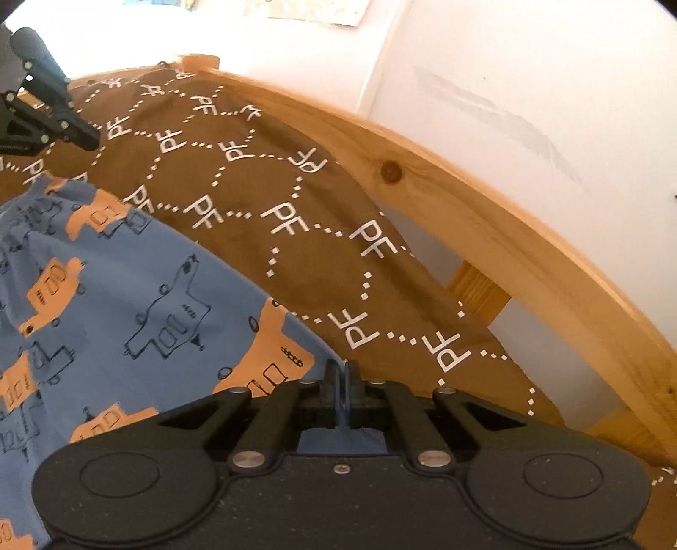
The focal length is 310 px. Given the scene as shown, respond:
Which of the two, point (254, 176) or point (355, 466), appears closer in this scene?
point (355, 466)

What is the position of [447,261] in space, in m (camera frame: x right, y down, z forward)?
(0.082, -0.024, 0.238)

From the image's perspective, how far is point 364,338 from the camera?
8.85 inches

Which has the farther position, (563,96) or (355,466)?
(563,96)

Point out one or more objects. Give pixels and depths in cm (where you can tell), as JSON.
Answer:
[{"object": "blue pants", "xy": [127, 305]}, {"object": "wooden bed rail", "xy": [487, 220], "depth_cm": 20.2}]

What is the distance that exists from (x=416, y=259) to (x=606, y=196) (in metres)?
0.174

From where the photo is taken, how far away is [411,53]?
0.238 metres

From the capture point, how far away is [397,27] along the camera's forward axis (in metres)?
0.231

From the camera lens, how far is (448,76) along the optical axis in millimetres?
228

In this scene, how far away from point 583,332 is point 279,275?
0.752 ft

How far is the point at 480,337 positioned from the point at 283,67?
39.5 centimetres

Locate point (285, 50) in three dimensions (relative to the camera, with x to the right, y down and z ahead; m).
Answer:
(-0.076, -0.320, 0.324)

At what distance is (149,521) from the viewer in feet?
0.112

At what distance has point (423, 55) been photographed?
23.2cm

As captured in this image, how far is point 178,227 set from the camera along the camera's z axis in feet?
0.794

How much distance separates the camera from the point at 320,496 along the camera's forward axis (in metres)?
0.047

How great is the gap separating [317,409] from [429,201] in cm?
18.5
